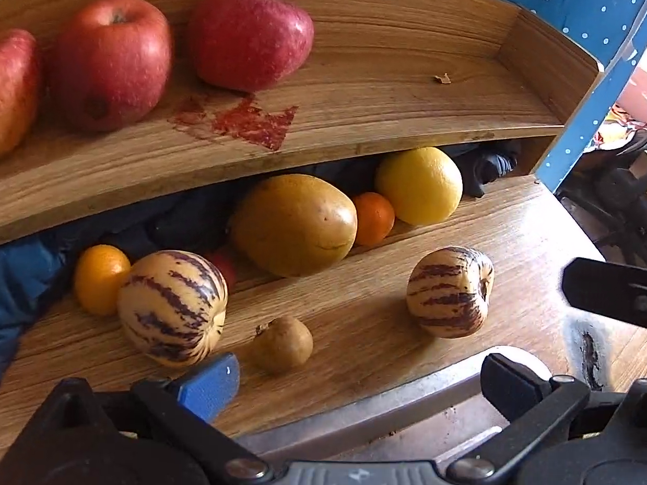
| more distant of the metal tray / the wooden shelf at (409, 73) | The wooden shelf. |
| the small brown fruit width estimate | 31 millimetres. |
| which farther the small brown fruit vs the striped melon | The small brown fruit. |
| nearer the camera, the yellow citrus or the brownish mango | The brownish mango. |
